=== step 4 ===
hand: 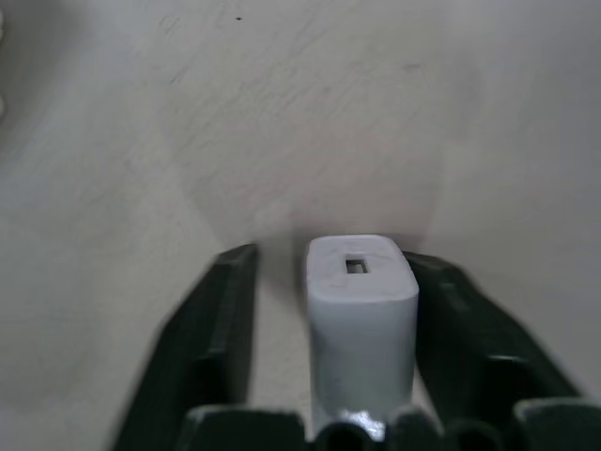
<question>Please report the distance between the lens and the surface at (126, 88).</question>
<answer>96 millimeters</answer>
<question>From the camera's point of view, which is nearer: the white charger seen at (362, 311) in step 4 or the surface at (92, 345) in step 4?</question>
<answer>the white charger seen at (362, 311) in step 4</answer>
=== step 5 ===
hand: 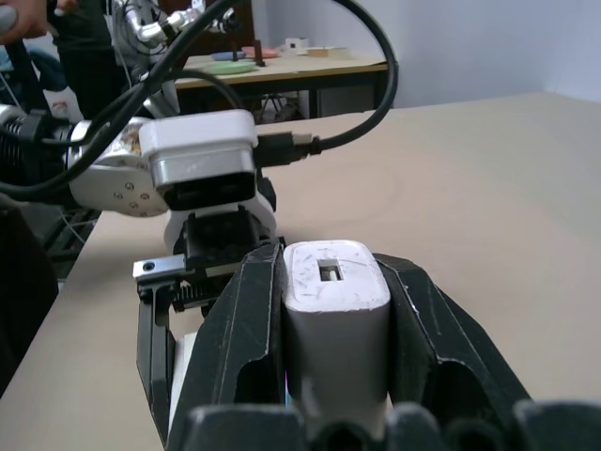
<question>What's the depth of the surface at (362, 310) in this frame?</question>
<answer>70 millimeters</answer>
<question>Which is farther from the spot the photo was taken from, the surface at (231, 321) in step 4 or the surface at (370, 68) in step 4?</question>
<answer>the surface at (370, 68) in step 4</answer>
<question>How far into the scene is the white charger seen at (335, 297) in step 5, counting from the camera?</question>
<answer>73 millimeters</answer>
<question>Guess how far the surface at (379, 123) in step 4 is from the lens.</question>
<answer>96 millimeters</answer>
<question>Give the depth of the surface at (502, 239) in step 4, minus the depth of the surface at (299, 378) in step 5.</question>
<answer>25 millimeters</answer>
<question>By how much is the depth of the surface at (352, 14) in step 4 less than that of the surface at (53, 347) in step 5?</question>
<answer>131 millimeters</answer>
